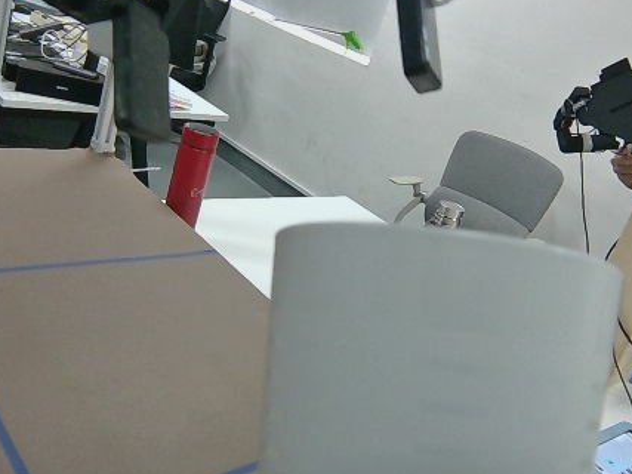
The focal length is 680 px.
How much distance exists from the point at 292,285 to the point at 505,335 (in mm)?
39

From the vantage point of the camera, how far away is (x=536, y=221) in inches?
96.77

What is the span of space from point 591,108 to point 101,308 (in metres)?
0.933

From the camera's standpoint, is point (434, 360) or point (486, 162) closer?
point (434, 360)

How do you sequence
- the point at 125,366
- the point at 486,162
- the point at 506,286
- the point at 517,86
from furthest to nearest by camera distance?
the point at 517,86 > the point at 486,162 > the point at 125,366 > the point at 506,286

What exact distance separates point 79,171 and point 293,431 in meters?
1.162

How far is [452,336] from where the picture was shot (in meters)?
0.111

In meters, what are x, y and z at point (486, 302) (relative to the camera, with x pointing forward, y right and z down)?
(0.110, 0.028, 0.011)

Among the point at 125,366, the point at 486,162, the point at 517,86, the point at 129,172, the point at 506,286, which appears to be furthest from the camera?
the point at 517,86

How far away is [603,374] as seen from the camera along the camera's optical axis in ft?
0.401

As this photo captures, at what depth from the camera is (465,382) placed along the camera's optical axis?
4.39 inches

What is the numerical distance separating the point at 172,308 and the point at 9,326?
7.63 inches

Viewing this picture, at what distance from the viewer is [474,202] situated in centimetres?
259.0

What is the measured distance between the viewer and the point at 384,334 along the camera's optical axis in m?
0.114

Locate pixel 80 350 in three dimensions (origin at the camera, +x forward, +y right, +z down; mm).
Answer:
(769, -256, 123)

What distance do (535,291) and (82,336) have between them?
0.749 meters

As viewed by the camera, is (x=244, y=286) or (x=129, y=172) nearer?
(x=244, y=286)

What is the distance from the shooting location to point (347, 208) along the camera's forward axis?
5.696 ft

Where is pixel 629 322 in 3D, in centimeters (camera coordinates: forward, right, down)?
(122.4, 56.7, 15.4)

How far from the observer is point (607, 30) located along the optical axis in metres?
2.493

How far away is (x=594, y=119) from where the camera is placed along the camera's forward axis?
124.7cm

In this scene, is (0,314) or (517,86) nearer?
(0,314)

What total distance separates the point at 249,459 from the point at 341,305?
24.11 inches
